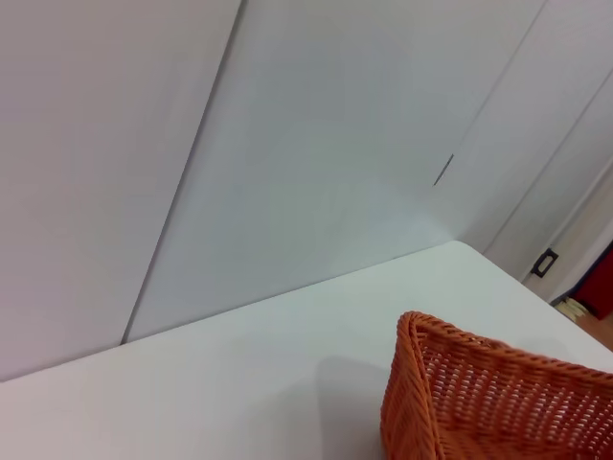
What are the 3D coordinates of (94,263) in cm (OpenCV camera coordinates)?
(-14.4, 2.1, 41.1)

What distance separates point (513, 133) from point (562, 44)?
0.125 m

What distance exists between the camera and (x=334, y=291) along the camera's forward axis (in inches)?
26.78

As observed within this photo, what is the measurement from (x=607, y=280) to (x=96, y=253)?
2.653 m

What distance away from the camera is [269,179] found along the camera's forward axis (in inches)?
18.87

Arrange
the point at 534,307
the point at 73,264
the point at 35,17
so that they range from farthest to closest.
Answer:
the point at 534,307 → the point at 73,264 → the point at 35,17

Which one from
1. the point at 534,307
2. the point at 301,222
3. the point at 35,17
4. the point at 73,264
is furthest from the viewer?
the point at 534,307

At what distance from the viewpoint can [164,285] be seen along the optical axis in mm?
473

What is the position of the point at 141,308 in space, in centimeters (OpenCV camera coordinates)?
(-12.8, 6.1, 47.3)

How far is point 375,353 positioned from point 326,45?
1.082ft

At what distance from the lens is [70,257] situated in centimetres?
39.4

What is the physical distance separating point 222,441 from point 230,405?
1.43 inches

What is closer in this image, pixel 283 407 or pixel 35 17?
pixel 35 17

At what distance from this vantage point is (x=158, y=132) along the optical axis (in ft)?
1.224

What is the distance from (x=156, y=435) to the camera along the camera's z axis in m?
0.424

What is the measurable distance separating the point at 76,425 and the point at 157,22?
27.3cm

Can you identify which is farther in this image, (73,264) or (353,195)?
(353,195)

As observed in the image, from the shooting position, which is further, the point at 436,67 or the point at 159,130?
the point at 436,67

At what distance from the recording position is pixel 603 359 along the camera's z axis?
2.669 ft

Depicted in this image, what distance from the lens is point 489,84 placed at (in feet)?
2.084

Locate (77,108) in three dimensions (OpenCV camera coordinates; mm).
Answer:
(-124, -69, 328)

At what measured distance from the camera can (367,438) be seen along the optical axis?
0.503 m

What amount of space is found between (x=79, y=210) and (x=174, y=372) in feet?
0.560
